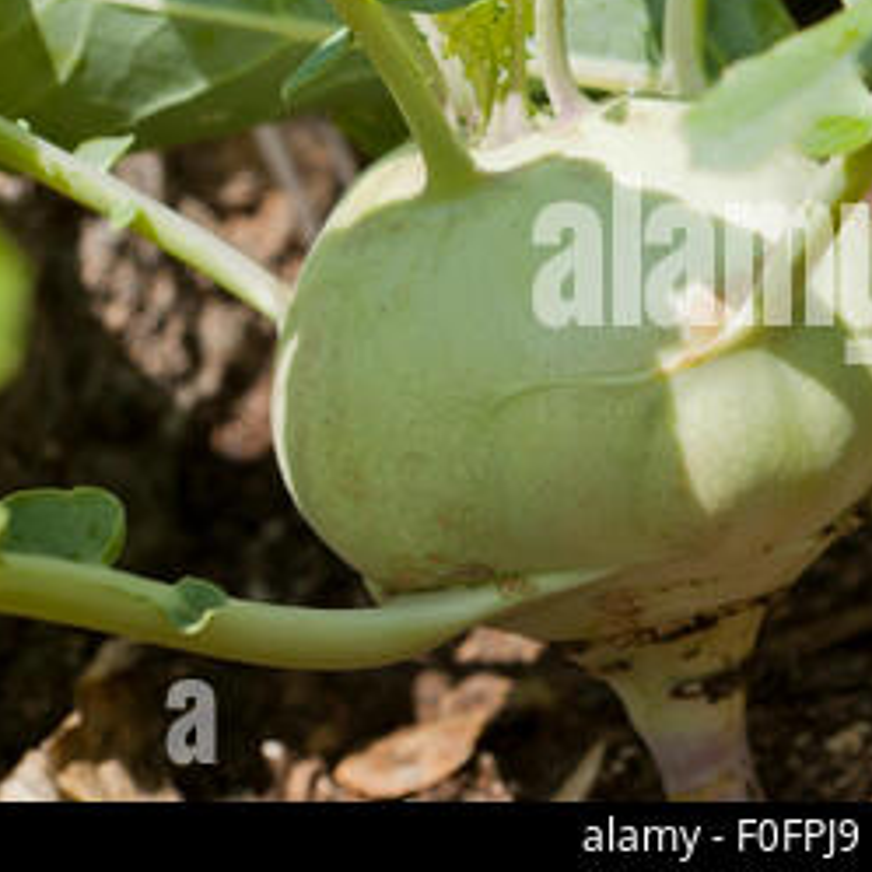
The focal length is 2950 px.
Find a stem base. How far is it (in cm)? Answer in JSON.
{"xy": [688, 702], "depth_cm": 42.2}
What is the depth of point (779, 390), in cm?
37.7
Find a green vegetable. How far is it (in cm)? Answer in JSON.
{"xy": [576, 404], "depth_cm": 37.1}
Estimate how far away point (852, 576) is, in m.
0.503
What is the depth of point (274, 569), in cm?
52.4
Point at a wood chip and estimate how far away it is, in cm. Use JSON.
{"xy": [425, 744], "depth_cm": 47.9}
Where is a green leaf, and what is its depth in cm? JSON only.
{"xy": [499, 8], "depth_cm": 40.1}
